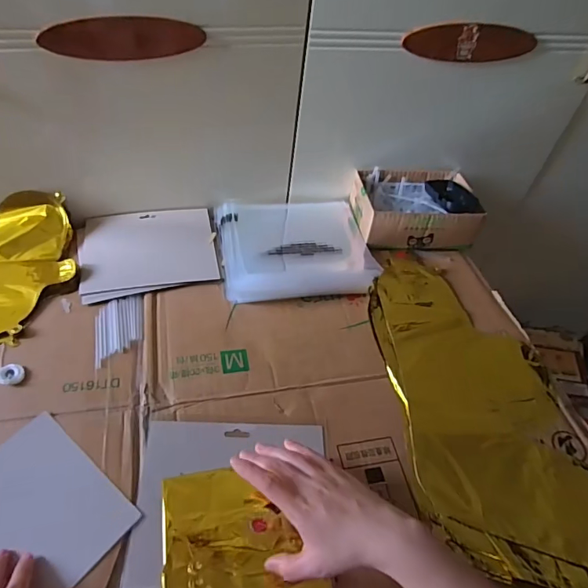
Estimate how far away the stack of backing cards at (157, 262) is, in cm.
67.2
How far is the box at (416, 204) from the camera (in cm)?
73.1
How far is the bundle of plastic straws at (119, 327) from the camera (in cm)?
58.0
